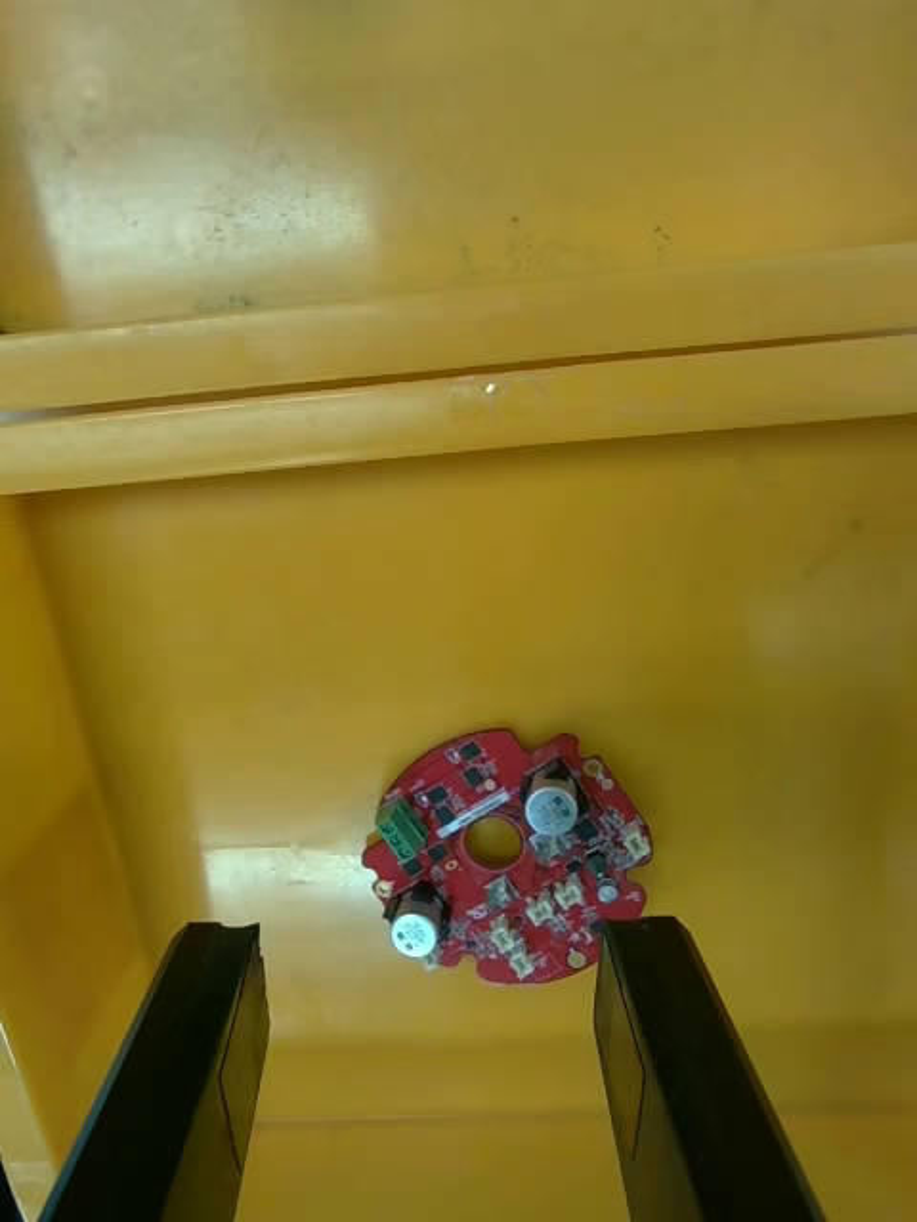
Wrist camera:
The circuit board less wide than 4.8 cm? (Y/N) N.
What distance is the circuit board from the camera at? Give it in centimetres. 25.2 cm.
